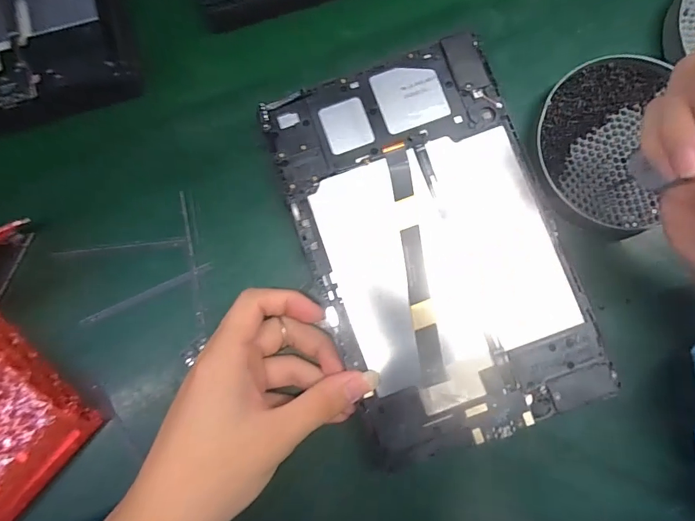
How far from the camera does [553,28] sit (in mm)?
290

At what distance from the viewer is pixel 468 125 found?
0.866ft

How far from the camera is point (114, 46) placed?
11.60 inches

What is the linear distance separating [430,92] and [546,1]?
0.383 feet

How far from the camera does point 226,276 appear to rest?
0.950ft

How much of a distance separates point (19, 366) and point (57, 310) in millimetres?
40

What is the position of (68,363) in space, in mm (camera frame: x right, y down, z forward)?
(-188, 70, 294)

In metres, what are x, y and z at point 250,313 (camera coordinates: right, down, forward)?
(-0.055, 0.030, 0.242)

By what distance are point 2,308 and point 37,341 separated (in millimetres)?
32

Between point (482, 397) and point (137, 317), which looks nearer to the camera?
point (482, 397)

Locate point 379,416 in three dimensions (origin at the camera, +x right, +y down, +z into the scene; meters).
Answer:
(0.019, 0.092, 0.247)

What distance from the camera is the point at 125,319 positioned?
29.0 cm

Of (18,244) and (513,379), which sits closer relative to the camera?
(513,379)

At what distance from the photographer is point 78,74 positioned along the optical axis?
293mm

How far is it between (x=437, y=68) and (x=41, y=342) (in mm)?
323

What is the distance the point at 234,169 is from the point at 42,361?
0.183 m

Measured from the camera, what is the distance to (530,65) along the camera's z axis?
28.9 cm

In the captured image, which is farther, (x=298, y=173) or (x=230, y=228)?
(x=230, y=228)

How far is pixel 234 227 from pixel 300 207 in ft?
0.195

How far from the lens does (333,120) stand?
27.0cm

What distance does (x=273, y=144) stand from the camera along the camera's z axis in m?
0.271
